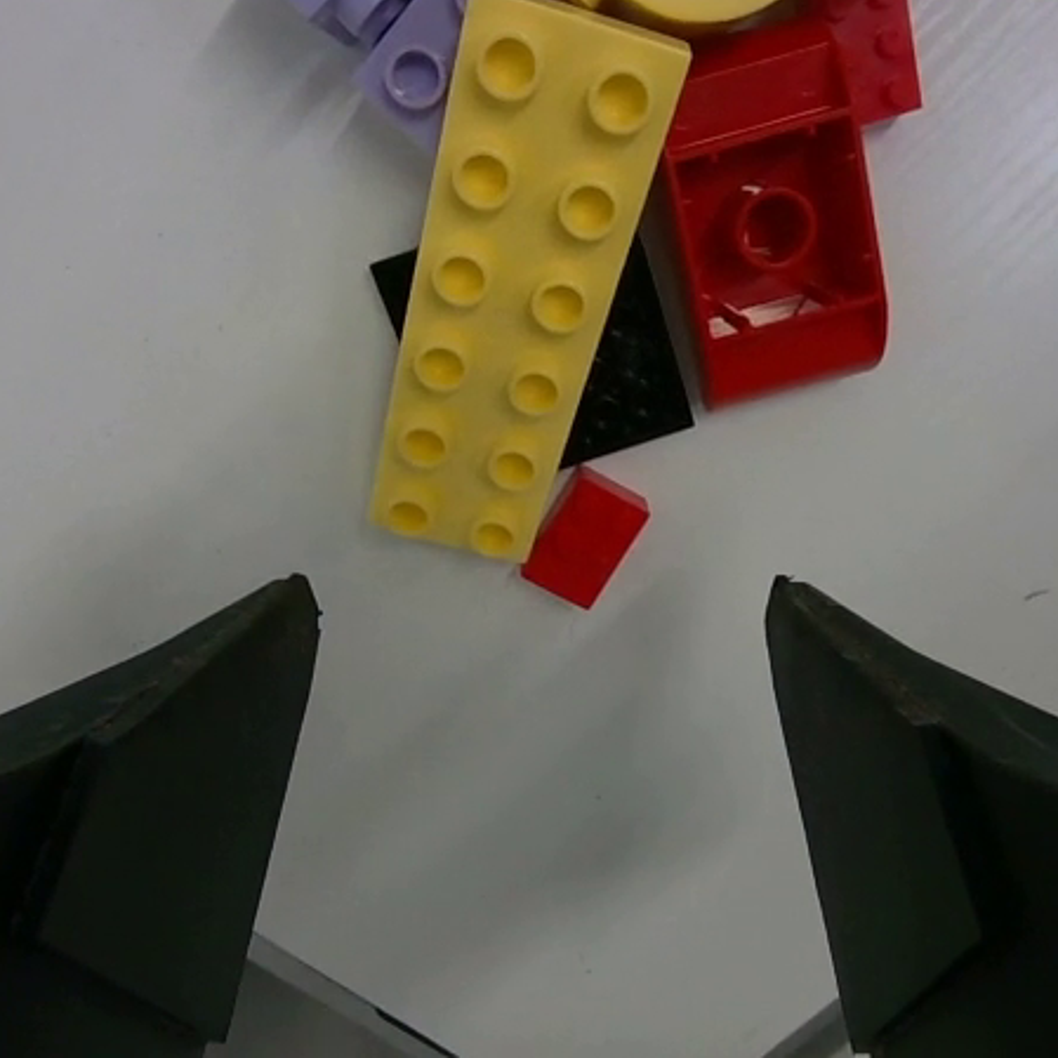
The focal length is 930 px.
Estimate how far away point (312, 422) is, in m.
0.177
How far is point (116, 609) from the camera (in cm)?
18.8
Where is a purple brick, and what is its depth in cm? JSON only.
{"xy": [401, 78], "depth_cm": 14.0}
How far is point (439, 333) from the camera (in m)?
0.150
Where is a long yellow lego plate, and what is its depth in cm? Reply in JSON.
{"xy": [564, 93], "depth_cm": 13.0}
